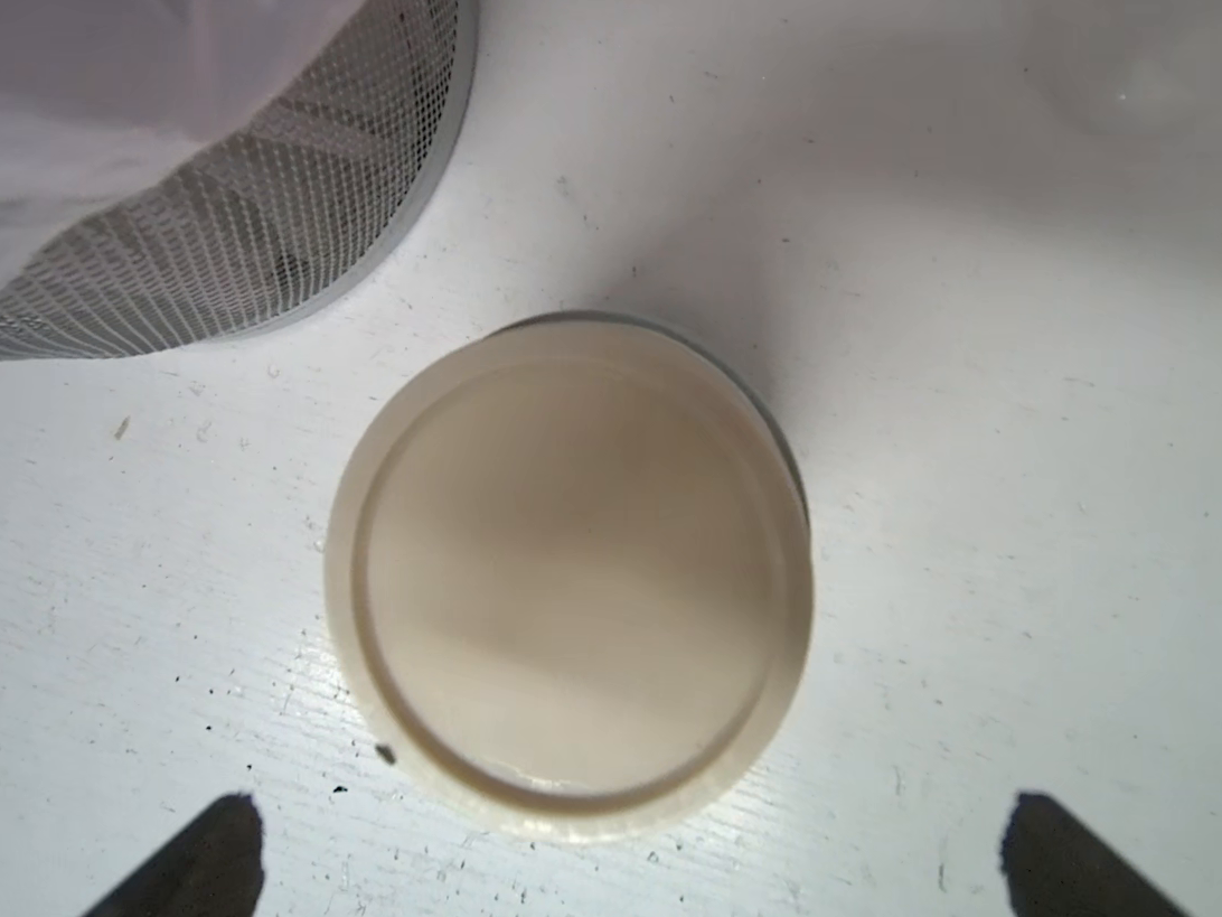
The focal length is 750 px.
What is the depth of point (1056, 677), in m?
0.227
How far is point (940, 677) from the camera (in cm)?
23.1
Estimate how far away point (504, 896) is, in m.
0.254
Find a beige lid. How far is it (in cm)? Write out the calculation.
Position in the image: (567, 572)
Endpoints: (552, 315), (583, 842)
Size in pixels = √((583 − 552)² + (842 − 315)²) = 528 px
Actual size ≈ 8.1 cm
Depth = focal length × actual size ÷ size in pixels = 750 × 8.1 ÷ 528 = 11.5 cm
